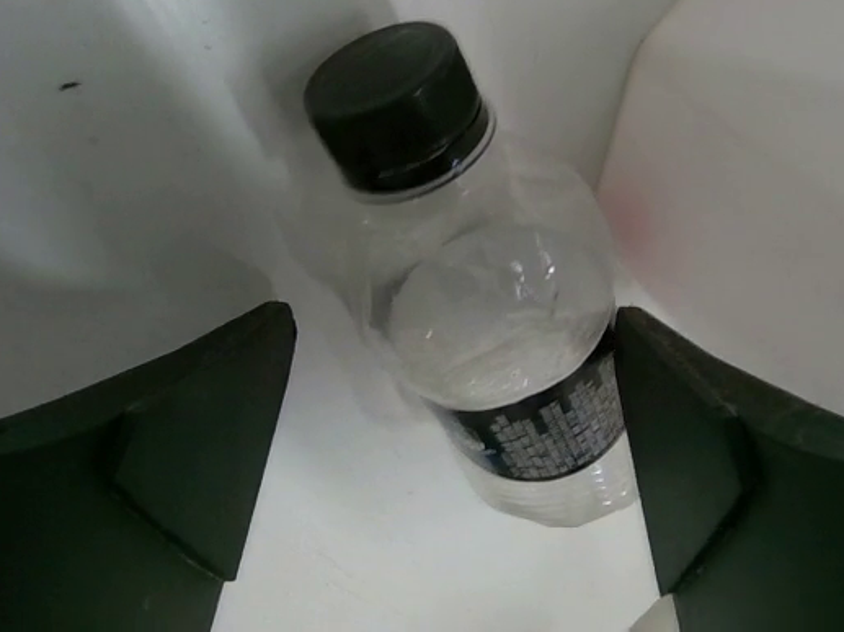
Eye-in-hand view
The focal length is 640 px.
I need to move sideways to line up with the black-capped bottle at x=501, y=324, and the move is 1.1 centimeters to the right.
